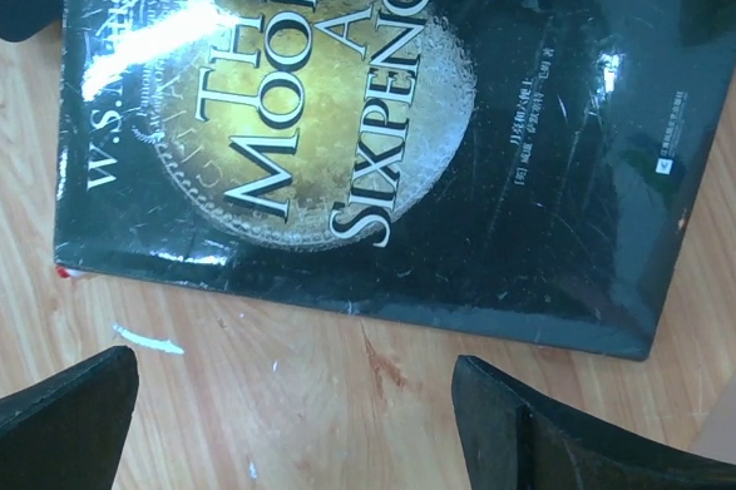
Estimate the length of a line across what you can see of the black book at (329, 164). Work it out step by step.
Actual size ≈ 21.6 cm
Edge pixels: (59, 153), (700, 180)
Size in pixels = sqrt((700 - 59)^2 + (180 - 153)^2) = 642 px
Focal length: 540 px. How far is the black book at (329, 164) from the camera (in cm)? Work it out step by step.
Distance = focal length * actual size / size in pixels = 540 * 21.6 / 642 = 18.2 cm
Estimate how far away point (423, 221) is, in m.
0.182
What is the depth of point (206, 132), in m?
0.182
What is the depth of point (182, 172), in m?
0.185
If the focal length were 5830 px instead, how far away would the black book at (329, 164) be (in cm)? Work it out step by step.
Distance = focal length * actual size / size in pixels = 5830 * 21.6 / 642 = 196.1 cm
